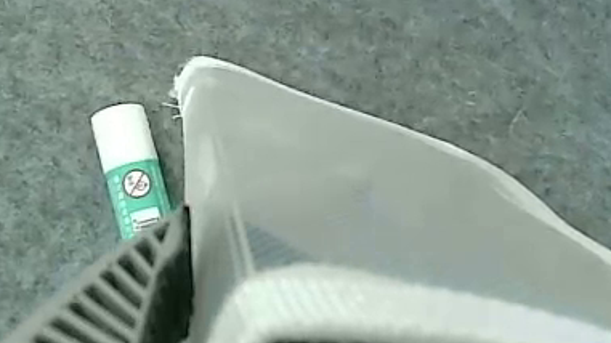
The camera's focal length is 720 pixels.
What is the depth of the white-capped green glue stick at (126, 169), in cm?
27.5
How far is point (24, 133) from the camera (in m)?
0.28
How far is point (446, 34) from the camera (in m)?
0.36
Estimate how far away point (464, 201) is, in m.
0.32
